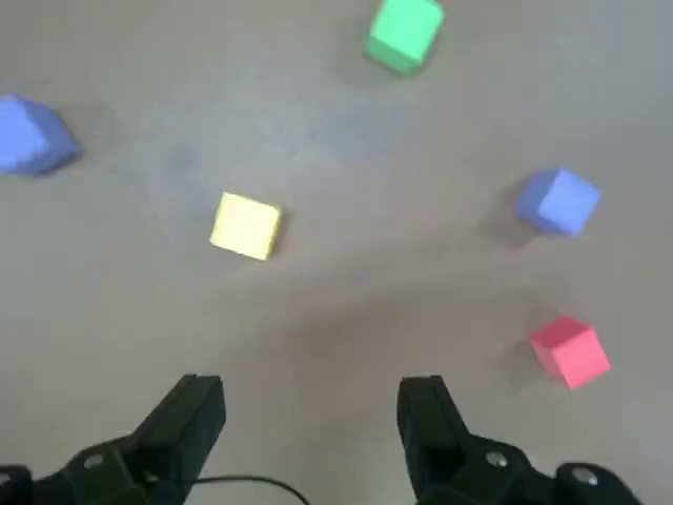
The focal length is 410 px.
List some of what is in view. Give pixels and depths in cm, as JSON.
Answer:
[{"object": "brown tabletop", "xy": [347, 285], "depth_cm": 53.4}]

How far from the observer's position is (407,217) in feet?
1.734

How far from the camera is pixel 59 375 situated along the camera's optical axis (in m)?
0.520

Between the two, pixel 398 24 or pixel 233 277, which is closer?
pixel 398 24

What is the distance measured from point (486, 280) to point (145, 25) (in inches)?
20.80

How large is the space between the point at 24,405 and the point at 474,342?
1.966 ft

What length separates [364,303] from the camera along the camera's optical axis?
539 millimetres

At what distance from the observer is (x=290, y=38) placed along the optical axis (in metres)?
0.488

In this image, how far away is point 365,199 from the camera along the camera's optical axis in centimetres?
52.1

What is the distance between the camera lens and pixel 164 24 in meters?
0.475

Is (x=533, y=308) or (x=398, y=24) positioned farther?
(x=533, y=308)

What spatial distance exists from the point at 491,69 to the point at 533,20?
80mm

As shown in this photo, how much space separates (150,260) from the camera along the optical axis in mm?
510

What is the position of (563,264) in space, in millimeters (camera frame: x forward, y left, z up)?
(554, -306, -11)

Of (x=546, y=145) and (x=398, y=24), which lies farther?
(x=546, y=145)

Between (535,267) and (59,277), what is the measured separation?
61.9 centimetres

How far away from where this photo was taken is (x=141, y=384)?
0.530m

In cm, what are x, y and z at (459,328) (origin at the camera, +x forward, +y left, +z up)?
(55.4, -16.3, -9.8)
